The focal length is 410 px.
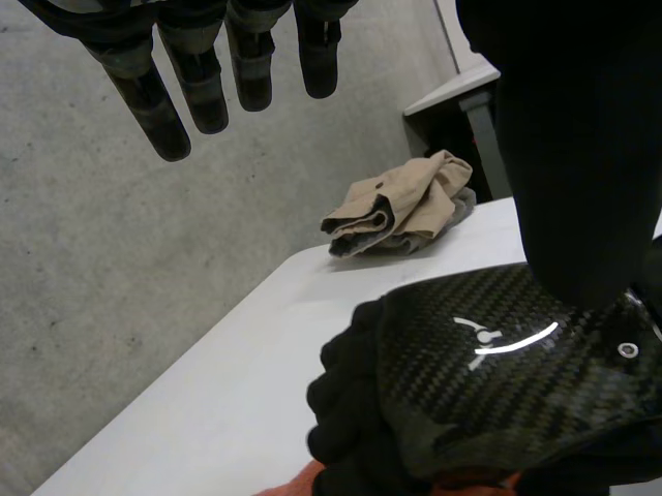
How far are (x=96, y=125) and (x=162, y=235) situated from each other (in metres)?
0.209

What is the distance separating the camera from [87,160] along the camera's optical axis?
25.46 inches

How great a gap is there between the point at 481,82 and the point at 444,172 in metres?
1.097

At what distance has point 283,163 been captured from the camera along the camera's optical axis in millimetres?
1033

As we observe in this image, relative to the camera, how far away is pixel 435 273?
0.569 meters

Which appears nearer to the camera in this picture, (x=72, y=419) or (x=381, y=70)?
(x=72, y=419)

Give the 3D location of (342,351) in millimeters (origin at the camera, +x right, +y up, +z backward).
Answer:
(5, -44, -176)

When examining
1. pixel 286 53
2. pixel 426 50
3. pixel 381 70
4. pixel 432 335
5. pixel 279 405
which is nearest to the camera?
pixel 432 335

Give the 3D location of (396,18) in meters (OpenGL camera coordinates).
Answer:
(0.296, 1.071, -1.846)

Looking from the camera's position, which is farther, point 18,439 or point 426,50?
point 426,50

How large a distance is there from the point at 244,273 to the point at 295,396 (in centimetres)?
45.7

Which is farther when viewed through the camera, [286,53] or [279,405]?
[286,53]

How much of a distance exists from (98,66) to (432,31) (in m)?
2.043

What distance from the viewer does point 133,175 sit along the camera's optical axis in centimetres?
70.7

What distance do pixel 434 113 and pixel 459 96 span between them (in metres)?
0.261

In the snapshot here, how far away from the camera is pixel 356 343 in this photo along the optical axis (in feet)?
0.562

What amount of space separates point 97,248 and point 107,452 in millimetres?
299

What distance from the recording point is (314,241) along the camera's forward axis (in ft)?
3.543

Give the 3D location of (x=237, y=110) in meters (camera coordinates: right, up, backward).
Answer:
(-0.218, 0.327, -0.933)

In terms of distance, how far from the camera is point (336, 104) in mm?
1284

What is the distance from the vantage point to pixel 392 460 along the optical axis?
0.449 feet

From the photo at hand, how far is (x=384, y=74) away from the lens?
161.7cm

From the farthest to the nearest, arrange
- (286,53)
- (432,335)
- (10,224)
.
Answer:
(286,53) → (10,224) → (432,335)
